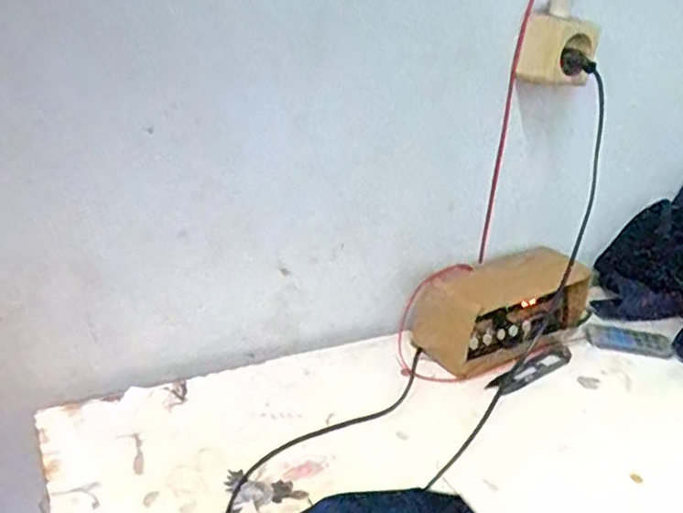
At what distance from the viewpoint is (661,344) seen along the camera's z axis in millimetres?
714

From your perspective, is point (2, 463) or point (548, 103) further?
point (548, 103)

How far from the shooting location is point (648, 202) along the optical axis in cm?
82.7

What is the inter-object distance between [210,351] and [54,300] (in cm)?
14.2

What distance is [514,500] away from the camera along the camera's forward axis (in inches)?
20.43

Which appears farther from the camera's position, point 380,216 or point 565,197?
point 565,197

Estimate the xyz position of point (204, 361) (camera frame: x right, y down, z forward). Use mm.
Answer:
(-126, 96, 623)

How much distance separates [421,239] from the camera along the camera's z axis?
2.284 feet

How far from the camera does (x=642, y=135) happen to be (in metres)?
0.783

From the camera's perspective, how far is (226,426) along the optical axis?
0.559 meters

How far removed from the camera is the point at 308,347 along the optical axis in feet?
2.236

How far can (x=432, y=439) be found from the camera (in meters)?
0.565

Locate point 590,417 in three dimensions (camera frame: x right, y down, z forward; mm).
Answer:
(225, 145, 611)

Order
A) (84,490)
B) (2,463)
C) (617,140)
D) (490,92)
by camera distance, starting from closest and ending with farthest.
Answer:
(84,490) → (2,463) → (490,92) → (617,140)

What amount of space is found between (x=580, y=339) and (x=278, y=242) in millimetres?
332

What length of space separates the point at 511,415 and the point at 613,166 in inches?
13.45

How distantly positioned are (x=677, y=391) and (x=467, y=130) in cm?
32.4

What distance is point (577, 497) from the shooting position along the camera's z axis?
0.524m

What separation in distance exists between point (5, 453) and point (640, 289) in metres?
0.673

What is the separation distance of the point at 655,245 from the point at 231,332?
0.506m

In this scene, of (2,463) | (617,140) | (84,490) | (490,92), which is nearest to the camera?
(84,490)

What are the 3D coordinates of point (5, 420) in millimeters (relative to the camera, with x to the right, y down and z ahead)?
(-281, 138, 568)

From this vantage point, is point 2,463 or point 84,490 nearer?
point 84,490
